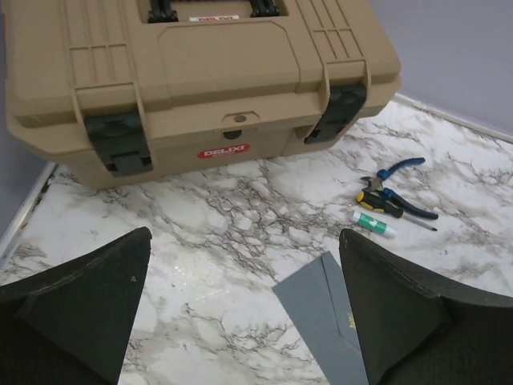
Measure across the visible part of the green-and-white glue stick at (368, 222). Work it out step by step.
Actual size ≈ 8.2 cm
Edge pixels: (353, 215), (396, 235)
Apparent size = √((396 - 353)² + (235 - 215)²) = 47 px
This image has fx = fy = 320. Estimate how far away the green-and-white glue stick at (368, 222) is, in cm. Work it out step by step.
Depth = focal length · actual size / apparent size = 320 · 8.2 / 47 = 55.8 cm
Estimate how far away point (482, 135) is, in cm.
65.9
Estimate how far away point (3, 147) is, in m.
0.413
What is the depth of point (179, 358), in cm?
41.9
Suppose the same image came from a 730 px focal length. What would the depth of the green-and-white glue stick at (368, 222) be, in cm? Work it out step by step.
Depth = focal length · actual size / apparent size = 730 · 8.2 / 47 = 127.4 cm
